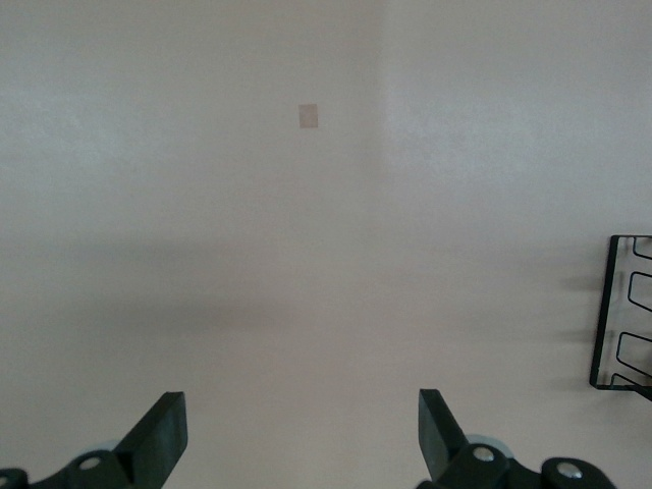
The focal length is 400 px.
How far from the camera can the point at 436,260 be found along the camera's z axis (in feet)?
1.773

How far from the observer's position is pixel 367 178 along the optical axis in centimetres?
52.0

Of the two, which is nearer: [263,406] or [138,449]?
[138,449]

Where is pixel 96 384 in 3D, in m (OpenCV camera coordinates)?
(-0.329, 0.192, 0.553)

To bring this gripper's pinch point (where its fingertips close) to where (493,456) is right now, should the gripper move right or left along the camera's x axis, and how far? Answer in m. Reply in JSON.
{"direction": "right", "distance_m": 0.053}

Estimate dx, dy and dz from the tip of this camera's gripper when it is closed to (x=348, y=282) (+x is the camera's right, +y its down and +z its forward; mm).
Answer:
(37, -16, 377)

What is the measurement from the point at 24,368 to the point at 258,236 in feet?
1.236

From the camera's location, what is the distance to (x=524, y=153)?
0.522 m

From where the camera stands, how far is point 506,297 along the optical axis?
552mm

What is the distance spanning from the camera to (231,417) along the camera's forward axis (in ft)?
1.860

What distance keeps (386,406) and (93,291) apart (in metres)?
0.440

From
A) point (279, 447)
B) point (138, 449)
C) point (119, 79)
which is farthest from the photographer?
point (279, 447)

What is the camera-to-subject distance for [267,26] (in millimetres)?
487

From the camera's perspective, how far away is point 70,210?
51.4 centimetres

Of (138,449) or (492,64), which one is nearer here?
(138,449)

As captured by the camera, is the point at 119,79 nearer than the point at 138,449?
No

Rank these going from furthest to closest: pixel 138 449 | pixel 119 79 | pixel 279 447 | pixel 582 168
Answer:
pixel 279 447, pixel 582 168, pixel 119 79, pixel 138 449

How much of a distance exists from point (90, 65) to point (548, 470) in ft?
1.958

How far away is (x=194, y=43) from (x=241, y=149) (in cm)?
14.0

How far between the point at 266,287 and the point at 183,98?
0.266 meters

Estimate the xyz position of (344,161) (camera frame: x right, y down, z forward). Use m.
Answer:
(0.020, -0.114, 0.516)

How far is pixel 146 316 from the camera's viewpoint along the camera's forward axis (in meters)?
0.540

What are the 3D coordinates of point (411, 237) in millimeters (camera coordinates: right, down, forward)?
(111, -15, 534)

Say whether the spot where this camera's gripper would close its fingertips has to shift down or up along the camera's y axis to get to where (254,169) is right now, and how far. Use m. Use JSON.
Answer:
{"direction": "up", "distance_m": 0.165}

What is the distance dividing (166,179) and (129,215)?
0.226 feet

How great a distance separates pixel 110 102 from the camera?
0.495 metres

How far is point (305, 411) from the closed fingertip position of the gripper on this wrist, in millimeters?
440
